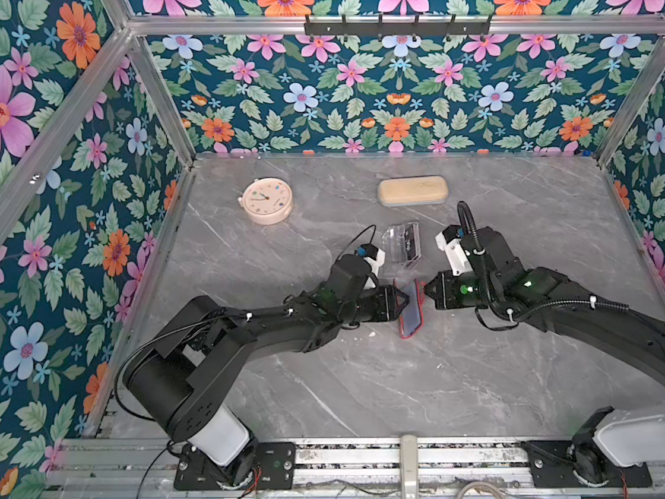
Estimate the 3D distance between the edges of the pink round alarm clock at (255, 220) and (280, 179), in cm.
12.6
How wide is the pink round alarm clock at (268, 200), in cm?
15.2
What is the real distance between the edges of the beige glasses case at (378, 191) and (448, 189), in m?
0.18
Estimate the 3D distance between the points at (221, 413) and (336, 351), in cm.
35.1
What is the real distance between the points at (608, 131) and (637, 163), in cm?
12.5
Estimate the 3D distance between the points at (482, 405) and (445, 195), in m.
0.49
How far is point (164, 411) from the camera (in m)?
0.45
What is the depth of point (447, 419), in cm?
81.0
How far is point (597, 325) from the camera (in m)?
0.53
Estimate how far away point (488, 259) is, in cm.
66.3
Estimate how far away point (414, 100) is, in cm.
113.2
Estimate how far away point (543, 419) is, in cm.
80.8
